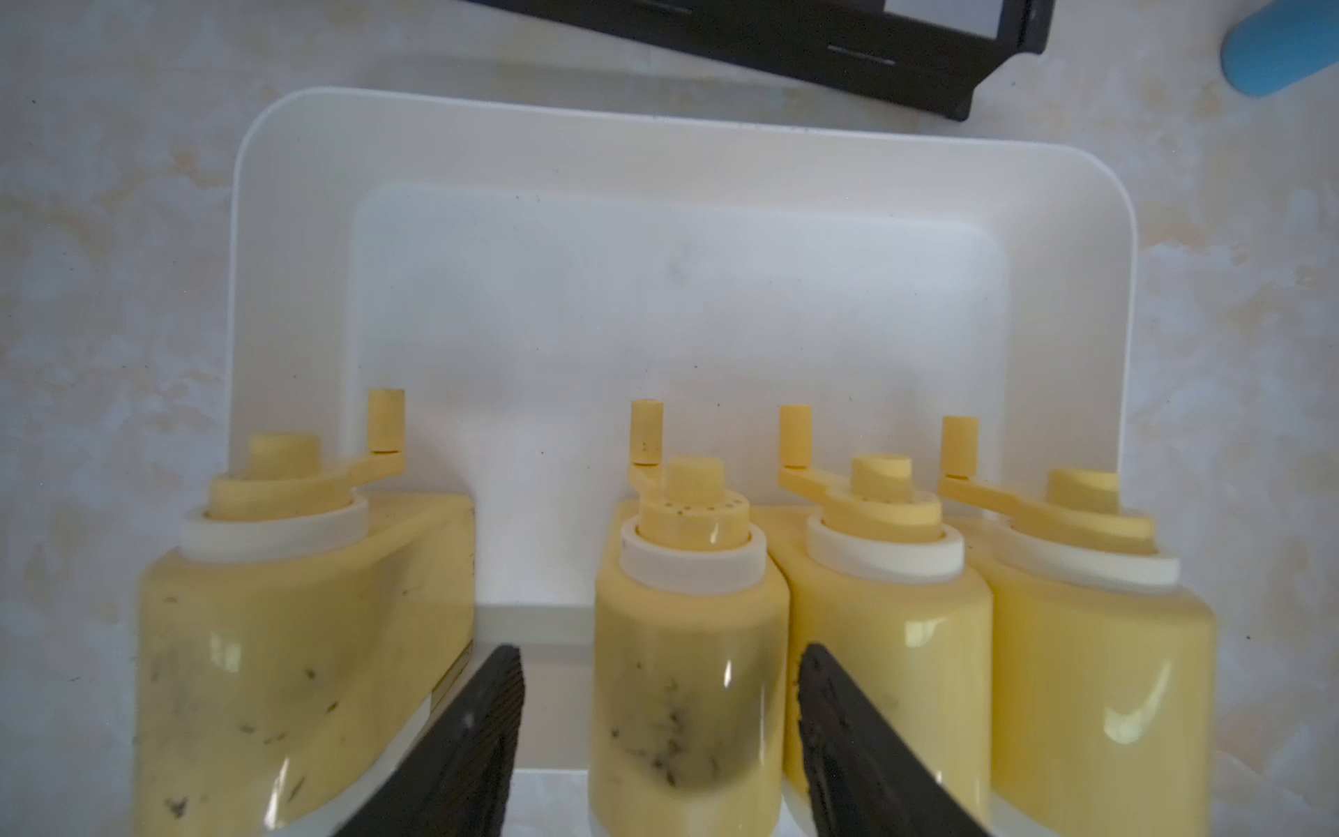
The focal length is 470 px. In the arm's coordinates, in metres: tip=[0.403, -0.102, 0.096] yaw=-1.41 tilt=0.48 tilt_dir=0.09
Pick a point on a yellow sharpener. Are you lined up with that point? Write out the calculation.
Yellow sharpener: at (309, 602)
Where the gripper would land: (664, 674)
Gap right in the picture ≈ -0.075 m
Gap up in the picture ≈ 0.013 m
Picture right, in the arm's axes = (cos(yaw), sin(yaw)) = (cos(-1.41), sin(-1.41)) = (0.160, -0.987)
Picture up, in the arm's axes = (-sin(yaw), cos(yaw)) = (0.987, 0.160)
Move = gap right · picture right + gap up · picture up = -0.075 · (0.160, -0.987) + 0.013 · (0.987, 0.160) = (0.001, 0.076) m
Goal = tip + move = (0.403, -0.102) + (0.001, 0.076) = (0.404, -0.026) m
Length of the move = √(0.001² + 0.076²) = 0.076 m
Lined up (within 0.02 m)? 0.076 ≥ 0.02, so no
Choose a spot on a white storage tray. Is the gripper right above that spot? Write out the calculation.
White storage tray: at (541, 266)
Where the gripper would land: (664, 674)
Gap right in the picture ≈ -0.042 m
Gap up in the picture ≈ 0.102 m
Picture right, in the arm's axes = (cos(yaw), sin(yaw)) = (cos(-1.41), sin(-1.41)) = (0.160, -0.987)
Picture up, in the arm's axes = (-sin(yaw), cos(yaw)) = (0.987, 0.160)
Move = gap right · picture right + gap up · picture up = -0.042 · (0.160, -0.987) + 0.102 · (0.987, 0.160) = (0.094, 0.058) m
Goal = tip + move = (0.403, -0.102) + (0.094, 0.058) = (0.497, -0.044) m
Length of the move = √(0.094² + 0.058²) = 0.110 m
Lined up (within 0.02 m)? 0.110 ≥ 0.02, so no
